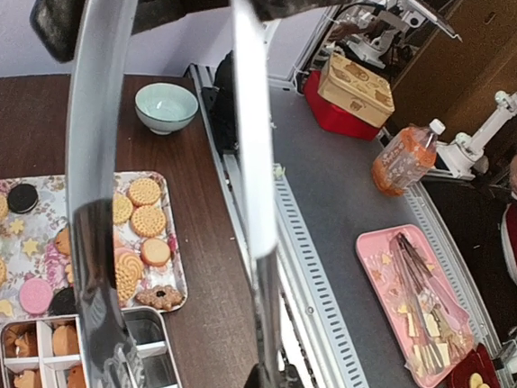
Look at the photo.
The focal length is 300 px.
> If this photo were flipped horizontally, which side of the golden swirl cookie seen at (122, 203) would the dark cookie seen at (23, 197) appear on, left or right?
right
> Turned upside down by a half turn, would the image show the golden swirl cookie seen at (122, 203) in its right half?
yes
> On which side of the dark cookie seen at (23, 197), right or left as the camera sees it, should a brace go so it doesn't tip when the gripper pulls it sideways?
right
